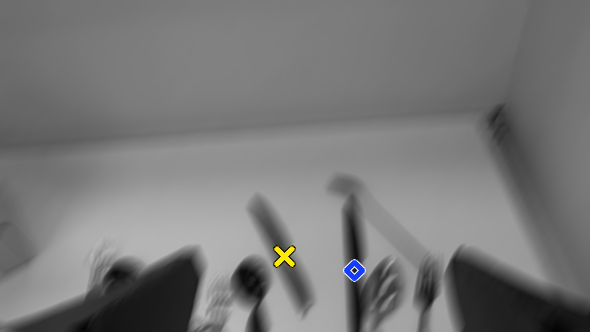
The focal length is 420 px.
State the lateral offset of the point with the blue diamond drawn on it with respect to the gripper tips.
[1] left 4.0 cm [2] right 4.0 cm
[2]

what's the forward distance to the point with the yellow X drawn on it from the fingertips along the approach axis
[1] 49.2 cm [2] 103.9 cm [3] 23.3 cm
[3]

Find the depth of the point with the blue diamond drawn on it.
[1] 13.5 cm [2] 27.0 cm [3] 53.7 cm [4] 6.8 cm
[3]

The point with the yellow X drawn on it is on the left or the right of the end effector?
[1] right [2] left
[2]

